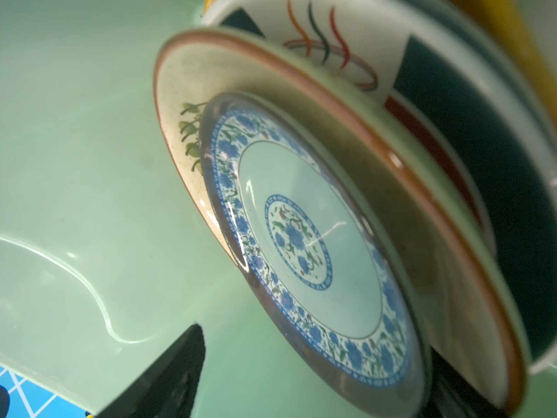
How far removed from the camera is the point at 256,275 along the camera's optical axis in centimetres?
15.4

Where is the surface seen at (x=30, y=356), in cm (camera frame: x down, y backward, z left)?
(8.5, -15.8, 15.3)

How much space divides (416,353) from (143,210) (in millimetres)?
178

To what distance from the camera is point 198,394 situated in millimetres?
169

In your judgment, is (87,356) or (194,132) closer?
(194,132)

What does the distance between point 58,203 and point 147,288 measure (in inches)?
3.14

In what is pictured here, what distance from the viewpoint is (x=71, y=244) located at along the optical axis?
6.17 inches

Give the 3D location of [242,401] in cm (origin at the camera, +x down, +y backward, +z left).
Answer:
(11.5, -15.4, 2.2)

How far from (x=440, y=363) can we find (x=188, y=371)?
3.43 inches

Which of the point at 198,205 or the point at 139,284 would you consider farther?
the point at 139,284

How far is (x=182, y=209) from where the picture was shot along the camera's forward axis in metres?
0.19

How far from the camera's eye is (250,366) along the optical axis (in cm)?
16.7

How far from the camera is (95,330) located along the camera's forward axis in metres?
0.18

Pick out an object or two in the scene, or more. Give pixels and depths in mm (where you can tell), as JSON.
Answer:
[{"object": "blue-flowered plate", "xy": [308, 246]}, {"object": "cream plate", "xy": [178, 90], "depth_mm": 104}, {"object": "white plate", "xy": [343, 28]}]

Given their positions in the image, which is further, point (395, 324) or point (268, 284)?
point (268, 284)

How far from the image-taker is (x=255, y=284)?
0.15 m

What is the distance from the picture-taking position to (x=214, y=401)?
0.529 ft

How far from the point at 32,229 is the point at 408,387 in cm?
20.0
